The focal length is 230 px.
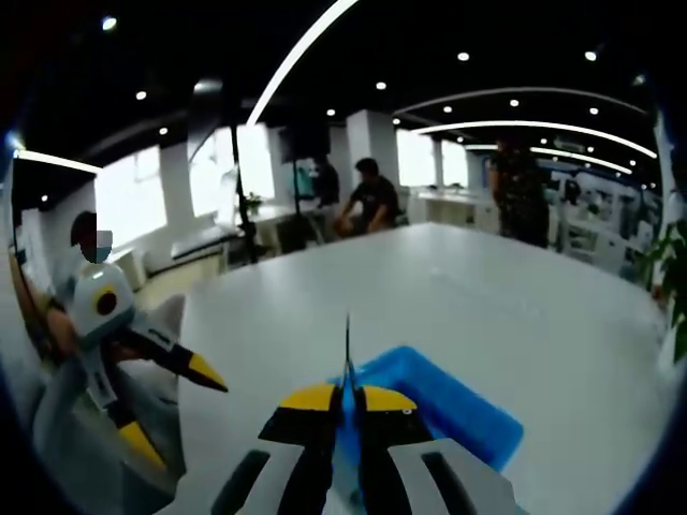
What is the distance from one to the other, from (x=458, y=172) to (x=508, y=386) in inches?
248.87

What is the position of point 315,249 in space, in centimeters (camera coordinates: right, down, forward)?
(-11.3, -9.0, 81.8)

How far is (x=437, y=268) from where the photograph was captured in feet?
1.892

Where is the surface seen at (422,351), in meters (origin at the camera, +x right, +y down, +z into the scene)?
(0.110, 0.111, 0.303)

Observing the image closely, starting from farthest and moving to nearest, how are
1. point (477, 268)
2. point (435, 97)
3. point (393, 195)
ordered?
point (435, 97) > point (393, 195) > point (477, 268)

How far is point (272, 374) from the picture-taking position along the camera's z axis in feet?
0.920

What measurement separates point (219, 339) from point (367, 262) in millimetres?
447

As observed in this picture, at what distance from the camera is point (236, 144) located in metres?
0.745

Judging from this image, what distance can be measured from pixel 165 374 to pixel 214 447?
0.576 metres

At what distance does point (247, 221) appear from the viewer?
867 mm

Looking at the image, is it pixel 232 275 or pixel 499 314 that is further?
pixel 232 275

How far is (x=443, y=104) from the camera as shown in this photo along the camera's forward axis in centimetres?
311.0

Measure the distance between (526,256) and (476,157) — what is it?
597.1 cm

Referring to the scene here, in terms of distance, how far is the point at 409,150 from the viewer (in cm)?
453.8

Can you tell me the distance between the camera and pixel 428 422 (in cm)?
19.2

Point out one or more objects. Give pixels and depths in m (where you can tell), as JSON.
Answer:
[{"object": "container", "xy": [440, 406], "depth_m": 0.197}, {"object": "tweezers", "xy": [346, 349]}]

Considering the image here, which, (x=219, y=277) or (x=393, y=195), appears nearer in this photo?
(x=219, y=277)

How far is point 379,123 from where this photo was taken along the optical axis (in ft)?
11.365
